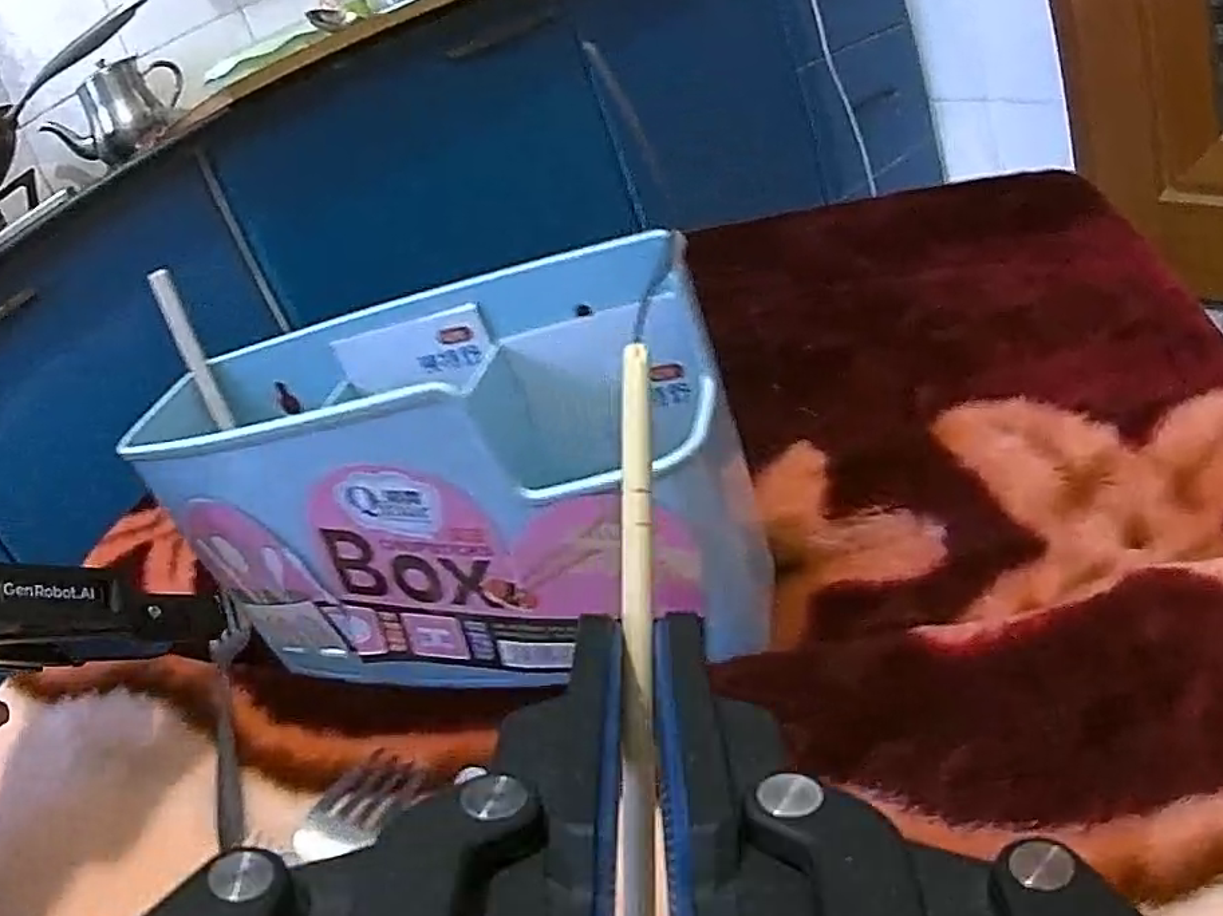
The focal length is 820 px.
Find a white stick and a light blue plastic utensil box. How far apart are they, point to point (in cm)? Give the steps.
White stick: at (160, 281), depth ≈ 26.6 cm
Light blue plastic utensil box: at (406, 512), depth ≈ 21.2 cm
Gap in the image plane ≈ 13.8 cm
Depth gap = 26.6 - 21.2 = 5.4 cm
Distance = √(gap in the image plane² + depth gap²) = √(13.8² + 5.4²) = 14.8 cm
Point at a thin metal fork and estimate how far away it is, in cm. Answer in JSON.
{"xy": [369, 796], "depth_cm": 21.8}
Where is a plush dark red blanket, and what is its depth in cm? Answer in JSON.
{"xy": [1061, 601], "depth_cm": 20.9}
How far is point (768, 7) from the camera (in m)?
1.11
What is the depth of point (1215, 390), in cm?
23.6
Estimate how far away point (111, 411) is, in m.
0.69
